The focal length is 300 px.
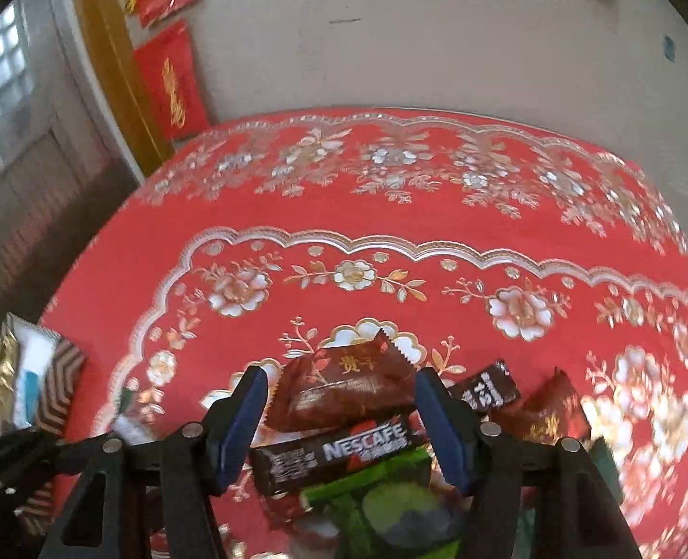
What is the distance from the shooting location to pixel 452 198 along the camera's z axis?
24.8 centimetres

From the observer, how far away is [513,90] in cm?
32.9

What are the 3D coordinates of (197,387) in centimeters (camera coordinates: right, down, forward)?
(-9.4, 6.8, 16.3)

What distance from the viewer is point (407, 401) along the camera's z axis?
0.438ft

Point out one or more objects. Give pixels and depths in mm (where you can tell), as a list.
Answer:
- dark red packet (346,397)
- green packet (379,497): 88 mm
- Nescafe stick (336,454): 118 mm

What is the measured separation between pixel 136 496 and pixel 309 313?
151 mm

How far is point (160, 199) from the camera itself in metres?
0.329

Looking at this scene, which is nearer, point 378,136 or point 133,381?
point 133,381

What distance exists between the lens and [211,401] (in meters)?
0.156

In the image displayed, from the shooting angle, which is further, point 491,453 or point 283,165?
point 283,165

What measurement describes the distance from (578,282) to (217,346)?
271 millimetres

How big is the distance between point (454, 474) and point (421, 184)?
0.251m

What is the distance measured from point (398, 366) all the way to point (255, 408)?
3.05 inches

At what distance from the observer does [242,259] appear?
0.750ft

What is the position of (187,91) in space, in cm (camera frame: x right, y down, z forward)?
(-30.2, -37.4, 43.1)

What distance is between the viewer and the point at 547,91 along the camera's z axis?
303mm

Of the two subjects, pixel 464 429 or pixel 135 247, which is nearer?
pixel 464 429

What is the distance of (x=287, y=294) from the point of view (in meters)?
0.201
